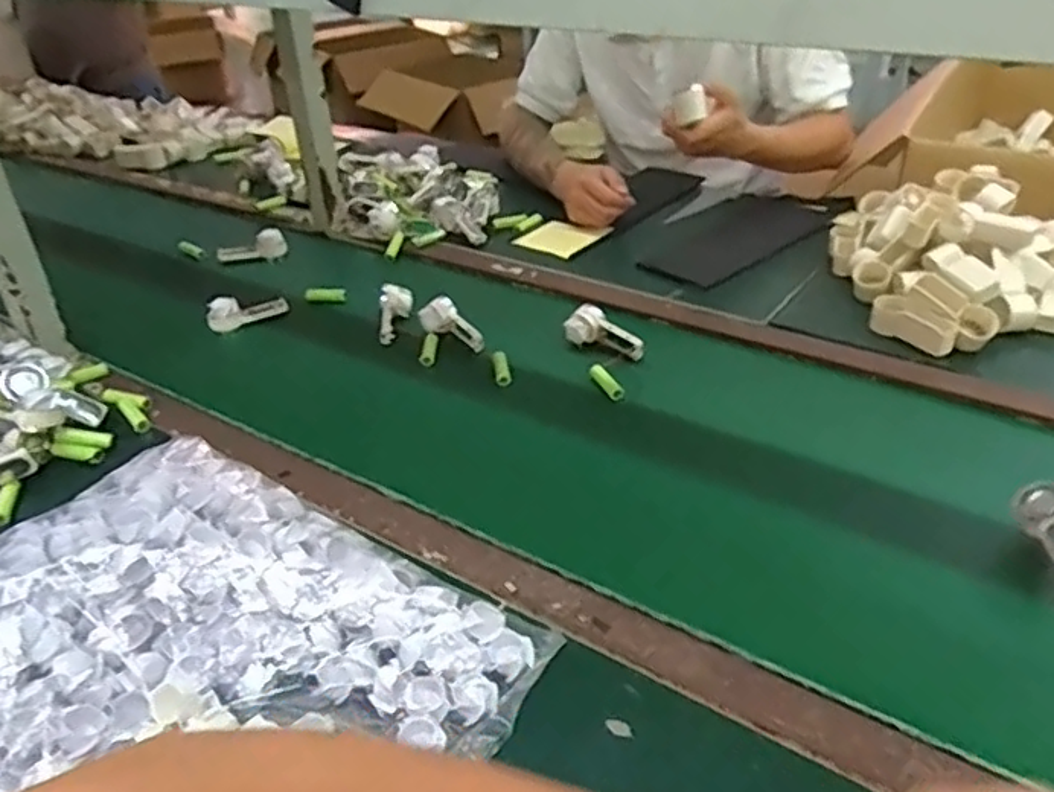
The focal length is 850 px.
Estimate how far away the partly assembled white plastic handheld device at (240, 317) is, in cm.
103.0
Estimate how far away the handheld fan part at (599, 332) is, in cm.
93.6
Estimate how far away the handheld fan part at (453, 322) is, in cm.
96.7
